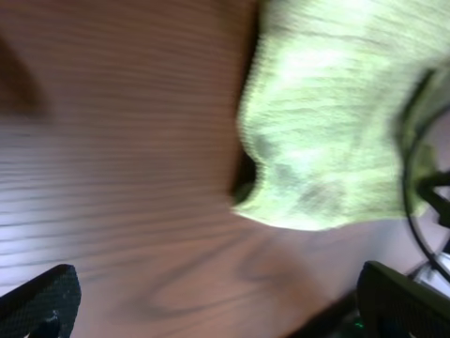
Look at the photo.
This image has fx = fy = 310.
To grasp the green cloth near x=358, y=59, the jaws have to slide right.
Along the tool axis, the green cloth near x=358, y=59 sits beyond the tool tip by 16 cm.
